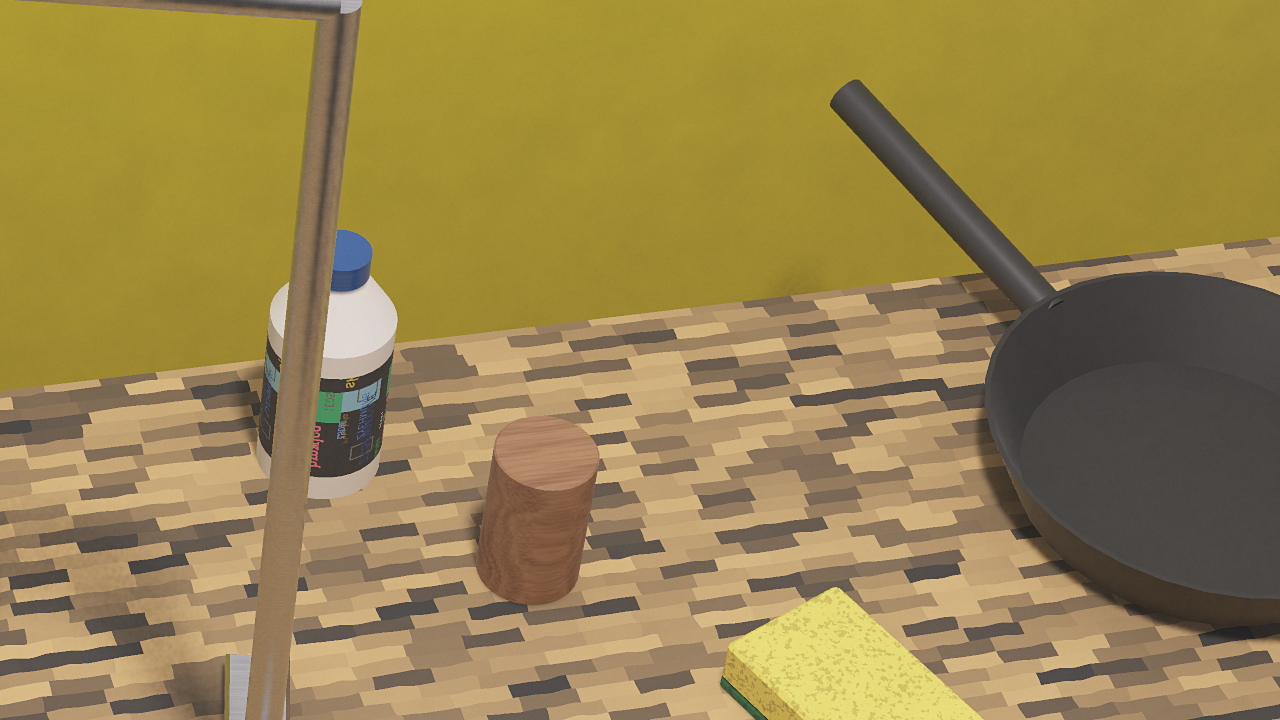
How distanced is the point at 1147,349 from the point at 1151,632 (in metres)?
0.201

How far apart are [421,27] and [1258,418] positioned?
20.58 inches

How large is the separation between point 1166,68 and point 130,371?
0.670 m

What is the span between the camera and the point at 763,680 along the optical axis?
176.1cm

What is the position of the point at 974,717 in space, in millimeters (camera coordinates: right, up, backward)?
(157, -168, -1760)

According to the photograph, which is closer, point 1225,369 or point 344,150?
point 344,150

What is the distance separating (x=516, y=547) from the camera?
1.789m

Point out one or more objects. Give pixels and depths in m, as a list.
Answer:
- bottle (342,375): 1.792 m

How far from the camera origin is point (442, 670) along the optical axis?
1.775m

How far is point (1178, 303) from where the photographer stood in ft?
6.558

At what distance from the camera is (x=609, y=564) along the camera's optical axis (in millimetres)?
1842

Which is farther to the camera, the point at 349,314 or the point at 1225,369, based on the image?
the point at 1225,369

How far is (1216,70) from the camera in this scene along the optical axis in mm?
2363

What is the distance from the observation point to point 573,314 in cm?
232.9

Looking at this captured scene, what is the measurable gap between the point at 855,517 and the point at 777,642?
132mm

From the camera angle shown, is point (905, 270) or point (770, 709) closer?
point (770, 709)

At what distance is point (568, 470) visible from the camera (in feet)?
5.811

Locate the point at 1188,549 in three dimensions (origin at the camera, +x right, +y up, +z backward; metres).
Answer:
(0.278, -0.096, -1.901)
